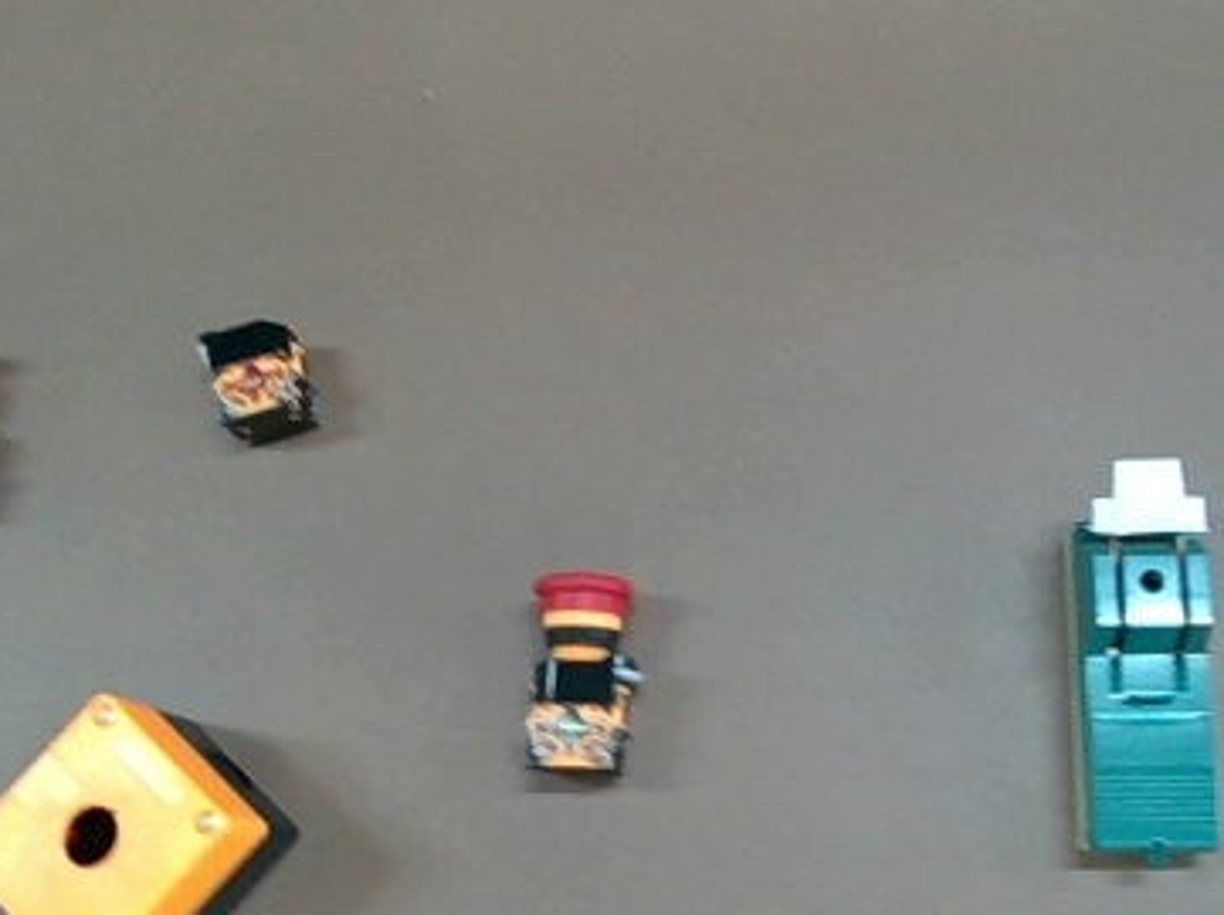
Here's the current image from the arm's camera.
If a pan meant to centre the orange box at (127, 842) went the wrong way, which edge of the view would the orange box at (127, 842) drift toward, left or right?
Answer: Left.
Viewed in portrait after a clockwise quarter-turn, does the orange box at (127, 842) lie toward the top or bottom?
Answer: Top.
